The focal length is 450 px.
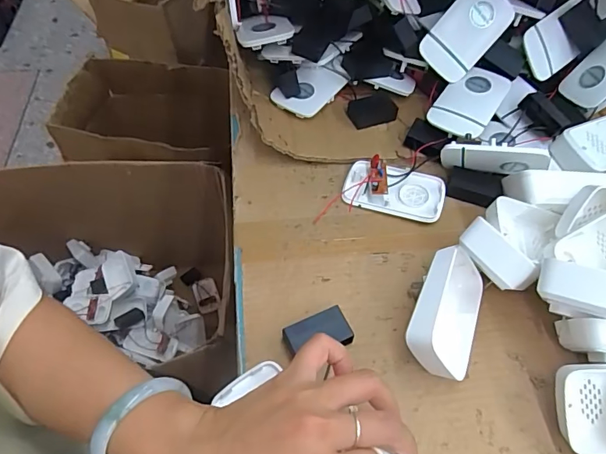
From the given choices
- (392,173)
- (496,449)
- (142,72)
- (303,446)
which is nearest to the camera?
(303,446)

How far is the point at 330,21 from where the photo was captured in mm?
488

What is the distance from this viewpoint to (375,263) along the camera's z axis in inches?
15.72

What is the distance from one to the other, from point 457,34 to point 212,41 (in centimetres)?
107.2

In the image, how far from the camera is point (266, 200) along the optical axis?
0.44 meters

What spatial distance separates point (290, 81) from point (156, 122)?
951 millimetres

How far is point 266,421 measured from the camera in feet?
0.79

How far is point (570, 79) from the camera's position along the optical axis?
483 millimetres

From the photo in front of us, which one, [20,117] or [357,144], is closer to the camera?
[357,144]

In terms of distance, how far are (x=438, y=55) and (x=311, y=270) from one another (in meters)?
0.27

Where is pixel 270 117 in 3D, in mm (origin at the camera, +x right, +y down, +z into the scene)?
(-33, -115, 476)

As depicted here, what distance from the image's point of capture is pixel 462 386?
0.34 m

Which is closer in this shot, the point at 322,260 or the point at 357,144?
the point at 322,260

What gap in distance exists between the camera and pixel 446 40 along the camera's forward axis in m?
0.47

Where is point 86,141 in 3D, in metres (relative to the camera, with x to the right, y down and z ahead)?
(-0.477, -0.189, 1.028)

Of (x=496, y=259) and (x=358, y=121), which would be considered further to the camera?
(x=358, y=121)

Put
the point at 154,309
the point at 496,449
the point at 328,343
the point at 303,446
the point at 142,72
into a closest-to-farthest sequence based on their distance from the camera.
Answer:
1. the point at 303,446
2. the point at 328,343
3. the point at 496,449
4. the point at 154,309
5. the point at 142,72

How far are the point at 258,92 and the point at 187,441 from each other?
36.2 centimetres

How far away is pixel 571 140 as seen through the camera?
1.398 feet

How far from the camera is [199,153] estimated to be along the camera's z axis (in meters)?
0.98

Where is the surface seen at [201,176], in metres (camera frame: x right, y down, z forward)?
(-0.214, -0.108, 0.974)

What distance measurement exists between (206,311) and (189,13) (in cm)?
86.1

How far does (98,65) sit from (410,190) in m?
1.03
